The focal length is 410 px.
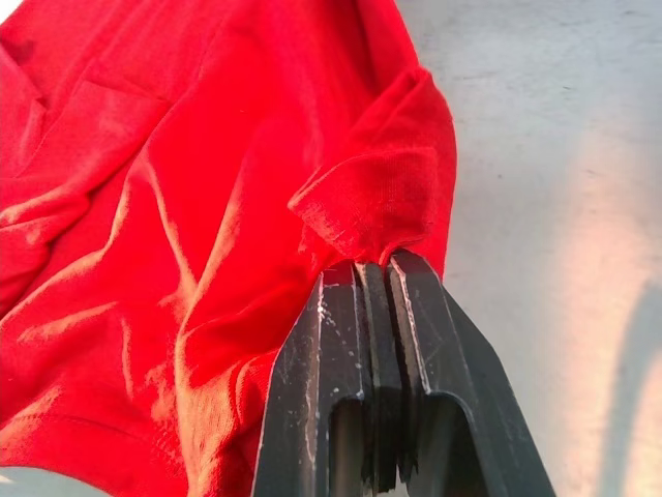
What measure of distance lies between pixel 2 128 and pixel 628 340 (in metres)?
0.302

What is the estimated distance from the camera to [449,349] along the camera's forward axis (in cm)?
6.2

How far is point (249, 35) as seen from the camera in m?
0.176

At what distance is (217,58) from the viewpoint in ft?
0.575

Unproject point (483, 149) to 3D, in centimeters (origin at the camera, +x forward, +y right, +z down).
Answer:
(16.7, 6.2, -4.0)

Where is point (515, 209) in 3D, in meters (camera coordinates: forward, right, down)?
(0.153, 0.069, -0.014)

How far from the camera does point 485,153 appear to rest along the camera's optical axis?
0.166 m

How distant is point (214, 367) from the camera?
97 millimetres

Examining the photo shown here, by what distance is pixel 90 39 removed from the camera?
0.751 feet

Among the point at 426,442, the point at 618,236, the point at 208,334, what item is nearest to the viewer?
the point at 426,442

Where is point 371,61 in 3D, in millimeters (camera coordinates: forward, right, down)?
(150, 15, -68)

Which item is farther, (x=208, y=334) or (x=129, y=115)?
(x=129, y=115)

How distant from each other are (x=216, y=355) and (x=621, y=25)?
0.194 m

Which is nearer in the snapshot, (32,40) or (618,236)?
(618,236)

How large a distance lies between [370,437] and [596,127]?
15.5cm

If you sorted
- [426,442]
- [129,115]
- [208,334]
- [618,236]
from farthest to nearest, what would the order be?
[129,115] > [618,236] > [208,334] > [426,442]

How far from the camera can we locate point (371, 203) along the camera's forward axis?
0.297ft

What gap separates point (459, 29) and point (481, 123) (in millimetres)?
51

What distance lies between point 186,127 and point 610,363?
0.572ft

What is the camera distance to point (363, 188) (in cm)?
9.2

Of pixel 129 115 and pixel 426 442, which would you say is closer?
pixel 426 442

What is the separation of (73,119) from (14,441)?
0.153 metres

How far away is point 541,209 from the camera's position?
0.494 ft
